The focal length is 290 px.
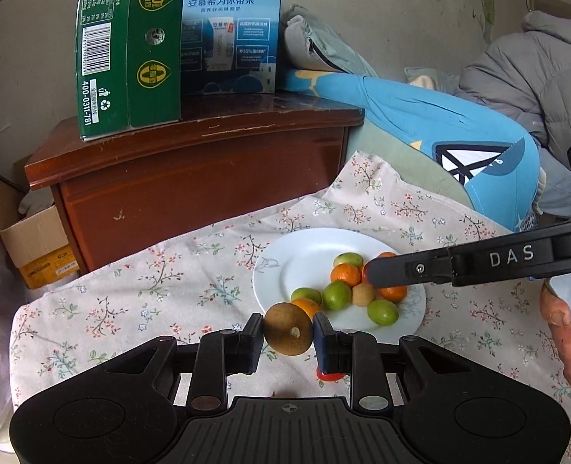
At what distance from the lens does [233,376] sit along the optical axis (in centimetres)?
22.7

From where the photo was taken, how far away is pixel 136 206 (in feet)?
1.025

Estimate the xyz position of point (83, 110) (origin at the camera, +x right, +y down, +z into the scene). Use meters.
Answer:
(-0.204, -0.127, 0.219)

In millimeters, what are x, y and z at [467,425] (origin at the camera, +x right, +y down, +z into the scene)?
(39, 41, 41)

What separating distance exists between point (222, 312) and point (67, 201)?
0.220 meters

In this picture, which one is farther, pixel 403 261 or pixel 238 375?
pixel 238 375

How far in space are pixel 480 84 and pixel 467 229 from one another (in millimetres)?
527

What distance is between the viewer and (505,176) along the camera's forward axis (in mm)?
286

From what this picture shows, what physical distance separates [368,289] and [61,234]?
0.458 metres

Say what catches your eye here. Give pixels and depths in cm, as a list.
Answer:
- blue carton [232,38]: 46.4 cm
- blue cushion [443,123]: 34.0 cm
- round brown longan [287,333]: 13.9 cm
- white plate [290,261]: 35.3 cm
- green carton [128,57]: 21.6 cm
- brown wooden cabinet [197,166]: 33.8 cm

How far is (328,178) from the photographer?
50.0 centimetres

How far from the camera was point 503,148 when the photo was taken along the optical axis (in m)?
0.279

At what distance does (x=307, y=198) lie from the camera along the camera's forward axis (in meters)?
0.475

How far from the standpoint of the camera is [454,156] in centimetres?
34.1

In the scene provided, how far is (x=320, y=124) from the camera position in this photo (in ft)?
1.332

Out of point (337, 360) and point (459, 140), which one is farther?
point (459, 140)

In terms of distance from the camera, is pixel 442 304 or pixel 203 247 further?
pixel 203 247

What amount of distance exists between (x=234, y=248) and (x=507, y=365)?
0.368 m
